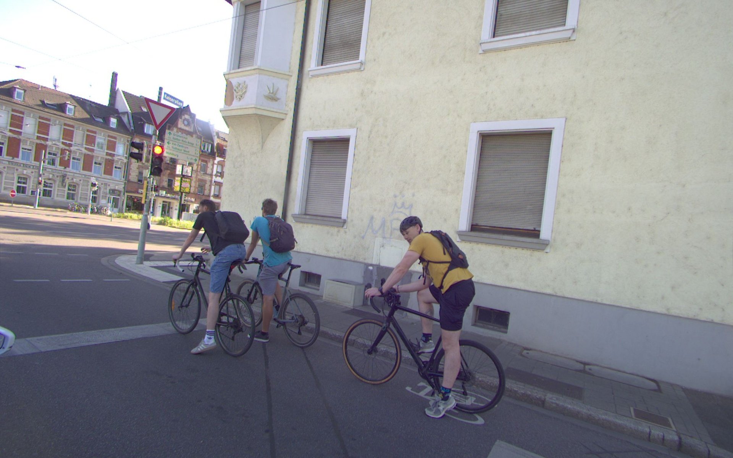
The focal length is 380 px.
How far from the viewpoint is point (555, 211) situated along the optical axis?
6.05 m

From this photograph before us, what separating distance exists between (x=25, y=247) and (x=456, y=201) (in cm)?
1184

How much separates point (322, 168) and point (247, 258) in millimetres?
4588

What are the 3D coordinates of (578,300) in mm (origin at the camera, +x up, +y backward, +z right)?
(-907, -5815, 3244)

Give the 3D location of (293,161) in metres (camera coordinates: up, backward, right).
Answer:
(1.79, -9.03, -1.80)

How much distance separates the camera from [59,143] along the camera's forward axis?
4740 centimetres

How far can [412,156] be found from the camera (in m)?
7.41

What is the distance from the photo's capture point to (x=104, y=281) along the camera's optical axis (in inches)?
299

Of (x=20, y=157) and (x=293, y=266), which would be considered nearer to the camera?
(x=293, y=266)

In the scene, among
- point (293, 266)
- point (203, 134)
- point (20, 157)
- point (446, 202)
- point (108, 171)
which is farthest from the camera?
point (203, 134)

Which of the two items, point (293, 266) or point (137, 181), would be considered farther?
point (137, 181)

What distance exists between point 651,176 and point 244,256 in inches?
226

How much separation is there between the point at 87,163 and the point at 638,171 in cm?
6161

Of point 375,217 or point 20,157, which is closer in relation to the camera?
point 375,217

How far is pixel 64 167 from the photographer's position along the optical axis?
48168 millimetres

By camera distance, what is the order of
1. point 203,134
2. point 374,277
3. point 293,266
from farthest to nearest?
point 203,134, point 374,277, point 293,266

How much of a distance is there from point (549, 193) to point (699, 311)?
247cm

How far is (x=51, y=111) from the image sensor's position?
46.6 m

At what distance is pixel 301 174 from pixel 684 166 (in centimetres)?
701

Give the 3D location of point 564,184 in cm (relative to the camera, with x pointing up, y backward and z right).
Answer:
(84, -601, 314)

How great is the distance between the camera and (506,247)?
6409 millimetres

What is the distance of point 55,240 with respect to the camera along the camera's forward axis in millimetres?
13116

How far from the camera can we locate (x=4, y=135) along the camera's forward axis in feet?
141
